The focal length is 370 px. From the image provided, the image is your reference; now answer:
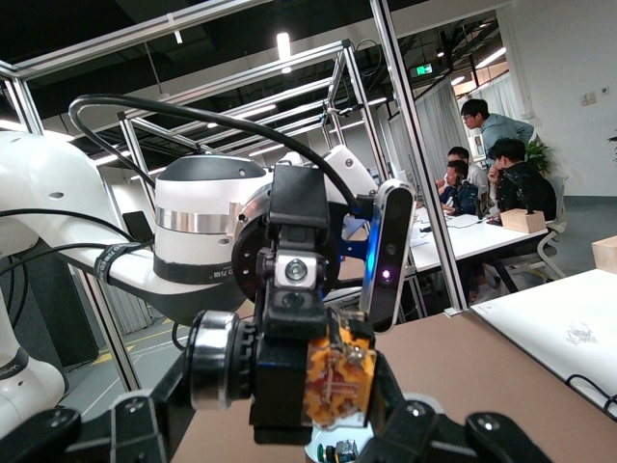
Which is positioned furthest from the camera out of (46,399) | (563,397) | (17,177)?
(563,397)

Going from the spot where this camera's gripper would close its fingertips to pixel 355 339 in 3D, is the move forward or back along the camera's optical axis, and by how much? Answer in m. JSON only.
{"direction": "back", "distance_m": 0.029}

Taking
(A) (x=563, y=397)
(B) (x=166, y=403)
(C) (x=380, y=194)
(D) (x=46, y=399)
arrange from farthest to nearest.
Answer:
1. (A) (x=563, y=397)
2. (D) (x=46, y=399)
3. (C) (x=380, y=194)
4. (B) (x=166, y=403)

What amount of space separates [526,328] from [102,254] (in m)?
1.074

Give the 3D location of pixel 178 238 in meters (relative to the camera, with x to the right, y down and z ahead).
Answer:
(-0.111, 0.005, 0.312)

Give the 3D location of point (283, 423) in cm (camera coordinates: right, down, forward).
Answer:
(-0.9, 6.5, 12.6)

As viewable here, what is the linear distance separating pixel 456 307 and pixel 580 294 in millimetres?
362

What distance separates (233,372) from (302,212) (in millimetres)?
70

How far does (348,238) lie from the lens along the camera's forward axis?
0.256 metres

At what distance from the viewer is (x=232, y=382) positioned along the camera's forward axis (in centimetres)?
12.6

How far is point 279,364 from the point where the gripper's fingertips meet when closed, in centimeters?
4.5

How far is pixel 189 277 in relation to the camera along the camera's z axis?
32.4 centimetres

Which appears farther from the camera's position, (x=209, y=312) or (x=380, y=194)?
(x=380, y=194)

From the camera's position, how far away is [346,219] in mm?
248

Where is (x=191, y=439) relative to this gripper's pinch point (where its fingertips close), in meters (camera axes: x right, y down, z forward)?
(-0.306, 0.487, 0.818)

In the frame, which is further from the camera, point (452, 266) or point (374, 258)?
point (452, 266)

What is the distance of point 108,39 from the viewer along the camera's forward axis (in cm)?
115.9

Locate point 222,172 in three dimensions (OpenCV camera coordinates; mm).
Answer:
(-73, -50, 306)

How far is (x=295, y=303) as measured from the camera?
13.1 cm

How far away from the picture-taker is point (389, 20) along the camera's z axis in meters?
1.135

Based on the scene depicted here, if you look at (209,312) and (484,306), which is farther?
(484,306)

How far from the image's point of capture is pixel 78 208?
418mm

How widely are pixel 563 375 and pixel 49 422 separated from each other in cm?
97.6

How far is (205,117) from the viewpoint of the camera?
21.2 cm

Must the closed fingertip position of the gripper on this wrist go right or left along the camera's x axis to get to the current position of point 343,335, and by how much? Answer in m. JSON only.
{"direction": "right", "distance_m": 0.023}

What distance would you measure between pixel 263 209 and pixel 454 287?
3.791 feet

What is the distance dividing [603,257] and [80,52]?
5.997 feet
